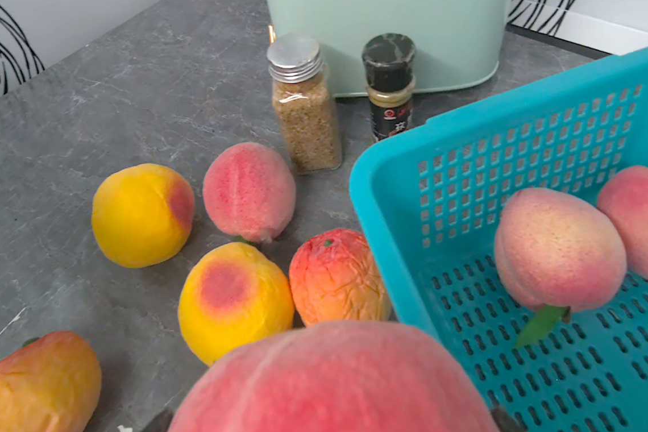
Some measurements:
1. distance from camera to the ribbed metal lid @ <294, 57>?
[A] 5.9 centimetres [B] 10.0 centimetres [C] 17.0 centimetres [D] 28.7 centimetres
[D]
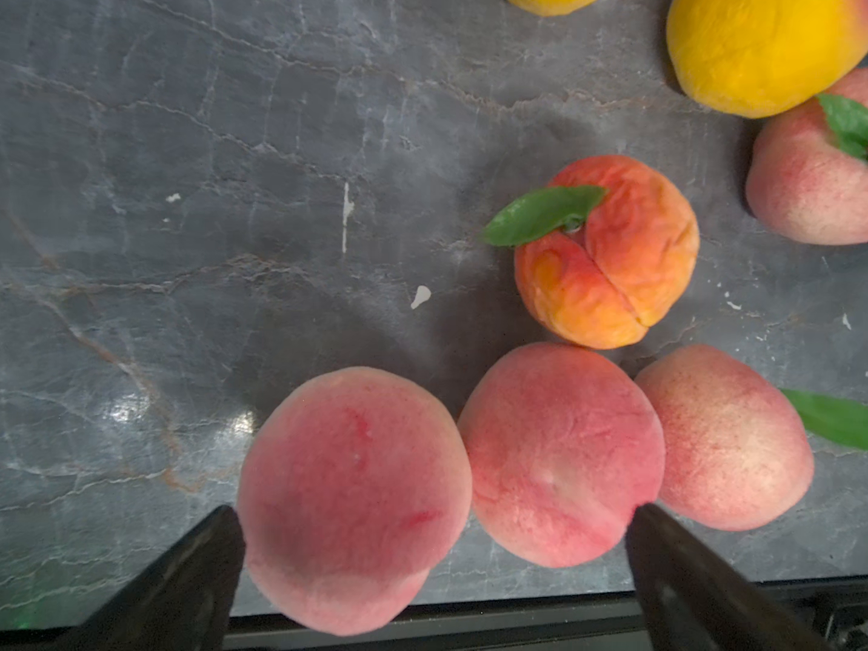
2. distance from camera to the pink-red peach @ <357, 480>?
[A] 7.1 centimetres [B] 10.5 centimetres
[B]
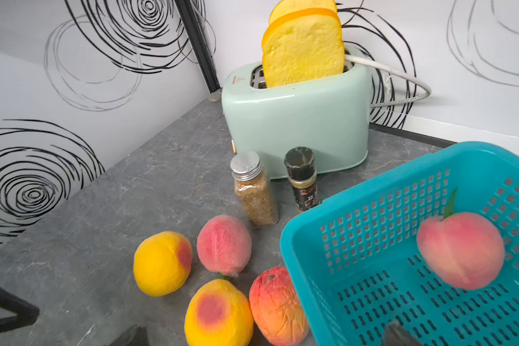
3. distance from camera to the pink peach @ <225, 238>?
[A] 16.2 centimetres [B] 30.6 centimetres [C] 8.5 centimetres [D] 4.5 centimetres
[B]
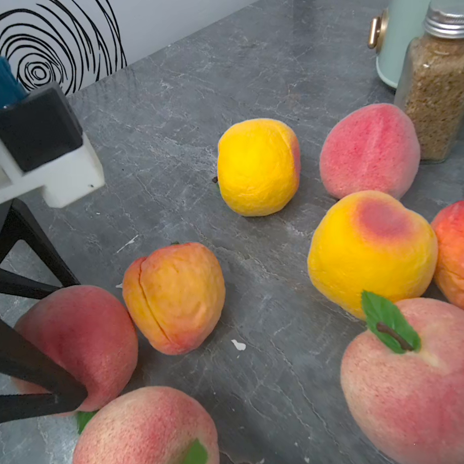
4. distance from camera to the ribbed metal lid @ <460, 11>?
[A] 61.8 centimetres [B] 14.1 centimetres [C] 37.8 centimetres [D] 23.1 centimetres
[D]
